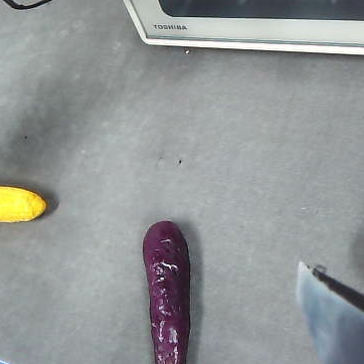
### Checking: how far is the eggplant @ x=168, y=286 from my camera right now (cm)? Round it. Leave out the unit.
41

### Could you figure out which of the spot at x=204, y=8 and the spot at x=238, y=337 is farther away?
spot at x=204, y=8

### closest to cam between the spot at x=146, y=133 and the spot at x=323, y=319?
spot at x=323, y=319

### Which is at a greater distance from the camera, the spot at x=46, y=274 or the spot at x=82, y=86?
spot at x=82, y=86

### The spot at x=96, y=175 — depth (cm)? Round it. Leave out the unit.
53

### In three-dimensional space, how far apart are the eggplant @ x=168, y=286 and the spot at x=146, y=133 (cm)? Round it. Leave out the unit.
20

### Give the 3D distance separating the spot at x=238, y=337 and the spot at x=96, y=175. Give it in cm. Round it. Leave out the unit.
24

